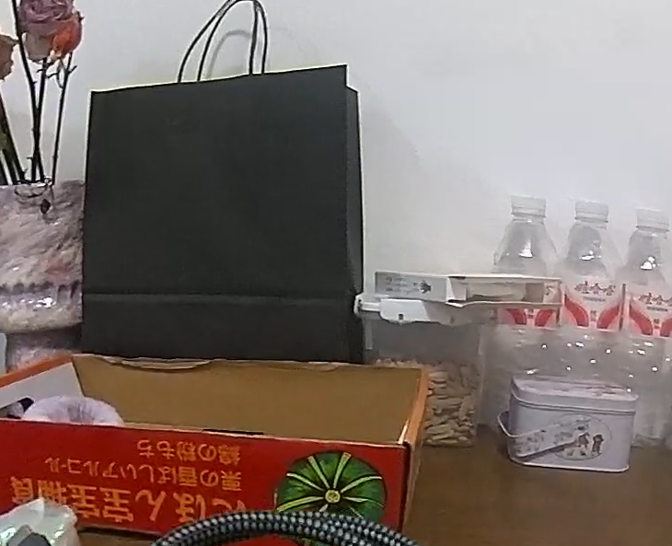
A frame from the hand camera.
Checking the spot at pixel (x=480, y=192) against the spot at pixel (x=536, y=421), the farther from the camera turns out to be the spot at pixel (x=480, y=192).
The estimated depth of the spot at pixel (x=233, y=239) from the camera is 0.593m.
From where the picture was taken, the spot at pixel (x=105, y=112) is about 0.618m away.
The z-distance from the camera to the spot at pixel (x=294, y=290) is 0.581m.
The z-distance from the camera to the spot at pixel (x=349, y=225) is 0.577m.
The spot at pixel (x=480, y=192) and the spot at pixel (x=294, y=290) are 0.221m apart.
